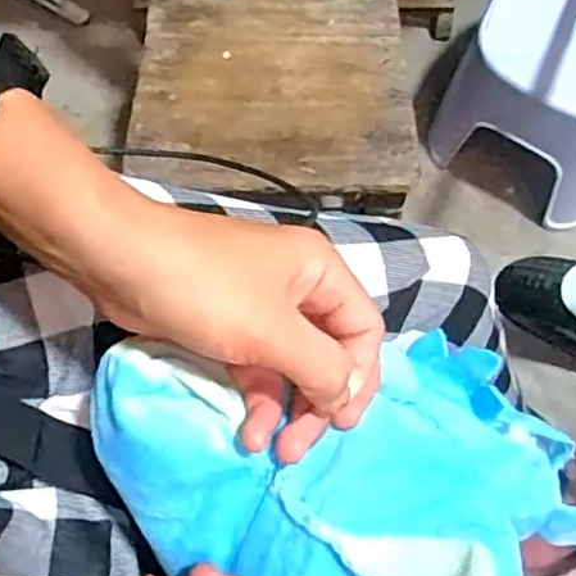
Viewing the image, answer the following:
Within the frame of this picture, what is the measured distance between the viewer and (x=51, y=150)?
0.262 meters

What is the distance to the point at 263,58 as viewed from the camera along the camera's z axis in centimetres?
76.1

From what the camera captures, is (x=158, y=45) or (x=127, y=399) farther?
(x=158, y=45)

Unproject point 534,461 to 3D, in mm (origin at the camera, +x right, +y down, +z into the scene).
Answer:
(136, 95, 418)

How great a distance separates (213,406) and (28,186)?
0.363 ft

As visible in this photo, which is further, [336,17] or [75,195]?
[336,17]

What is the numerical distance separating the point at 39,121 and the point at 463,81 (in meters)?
0.731

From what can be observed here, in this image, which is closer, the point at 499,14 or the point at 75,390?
the point at 75,390

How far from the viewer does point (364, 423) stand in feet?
1.035

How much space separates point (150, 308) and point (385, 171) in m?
0.486

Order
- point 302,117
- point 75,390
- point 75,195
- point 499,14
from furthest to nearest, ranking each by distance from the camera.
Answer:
point 499,14
point 302,117
point 75,390
point 75,195

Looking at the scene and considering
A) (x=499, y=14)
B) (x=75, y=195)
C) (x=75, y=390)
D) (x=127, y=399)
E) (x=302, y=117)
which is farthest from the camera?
(x=499, y=14)

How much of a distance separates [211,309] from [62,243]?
56mm

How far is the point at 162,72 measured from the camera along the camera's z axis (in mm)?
767

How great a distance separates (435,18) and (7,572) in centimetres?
95.3

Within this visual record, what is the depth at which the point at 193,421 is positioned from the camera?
298mm

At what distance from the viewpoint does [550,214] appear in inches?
38.24

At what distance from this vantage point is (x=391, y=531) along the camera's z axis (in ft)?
0.931

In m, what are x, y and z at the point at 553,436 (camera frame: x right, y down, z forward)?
(0.154, 0.086, 0.436)

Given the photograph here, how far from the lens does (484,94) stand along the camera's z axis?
0.889 m

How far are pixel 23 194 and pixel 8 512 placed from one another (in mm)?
170

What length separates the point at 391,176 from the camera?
71.2 cm

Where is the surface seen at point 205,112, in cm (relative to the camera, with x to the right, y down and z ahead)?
(-8.2, -17.7, 75.3)
